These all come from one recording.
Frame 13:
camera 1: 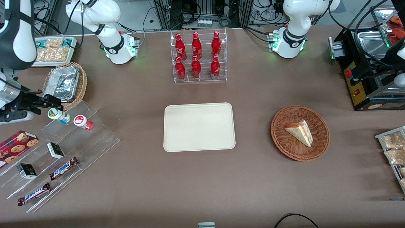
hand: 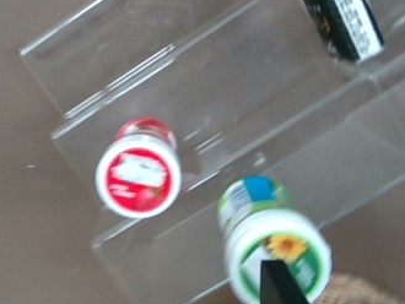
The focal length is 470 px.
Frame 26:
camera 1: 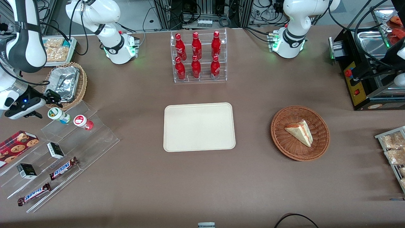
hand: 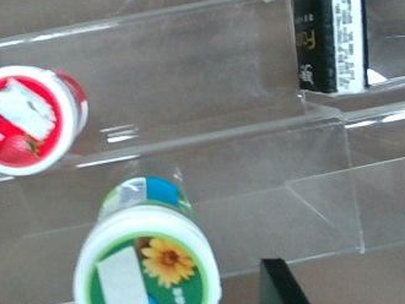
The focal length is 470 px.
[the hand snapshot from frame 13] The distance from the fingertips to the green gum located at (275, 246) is 12 centimetres.
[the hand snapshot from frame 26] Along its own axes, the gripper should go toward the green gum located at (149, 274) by 1 centimetre right and 1 centimetre down.
